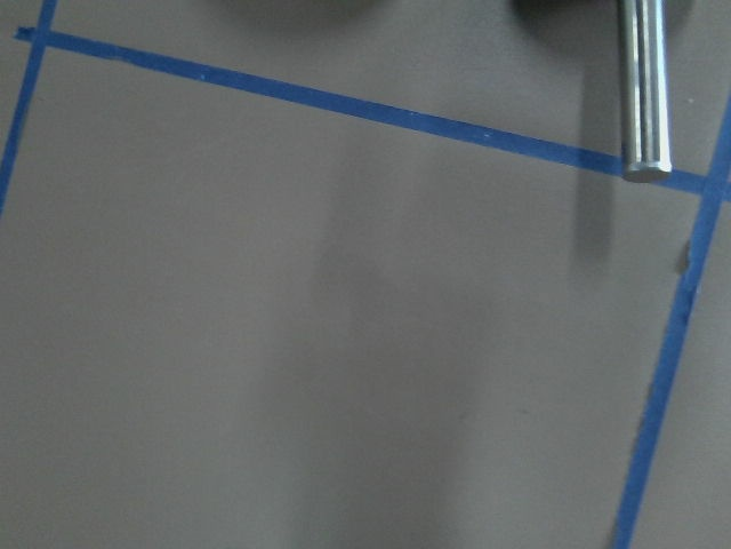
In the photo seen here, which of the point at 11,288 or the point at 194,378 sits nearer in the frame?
the point at 194,378

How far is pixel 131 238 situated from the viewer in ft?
1.047

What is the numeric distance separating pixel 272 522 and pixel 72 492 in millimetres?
128

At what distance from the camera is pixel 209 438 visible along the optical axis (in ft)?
1.012

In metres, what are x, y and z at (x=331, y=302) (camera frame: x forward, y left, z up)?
(0.299, 0.020, -0.017)

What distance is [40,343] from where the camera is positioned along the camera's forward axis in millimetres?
328

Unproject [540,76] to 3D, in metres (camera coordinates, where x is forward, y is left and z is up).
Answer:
(0.284, -0.094, 0.106)

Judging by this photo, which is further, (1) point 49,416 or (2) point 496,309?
(1) point 49,416

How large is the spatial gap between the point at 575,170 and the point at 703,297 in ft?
0.301

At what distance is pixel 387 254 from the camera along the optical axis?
0.295 metres

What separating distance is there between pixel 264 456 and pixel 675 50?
313mm

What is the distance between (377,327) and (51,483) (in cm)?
22.5

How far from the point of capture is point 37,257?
329 millimetres

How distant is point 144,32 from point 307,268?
0.579 ft

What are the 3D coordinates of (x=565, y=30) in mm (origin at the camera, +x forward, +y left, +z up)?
(283, -107, 130)

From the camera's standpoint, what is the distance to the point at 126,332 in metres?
0.319

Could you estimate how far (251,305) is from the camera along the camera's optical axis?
30.6 centimetres

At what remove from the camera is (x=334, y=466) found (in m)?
0.297

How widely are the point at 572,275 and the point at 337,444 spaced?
0.158 metres

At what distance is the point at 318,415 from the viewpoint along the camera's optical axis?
299 millimetres
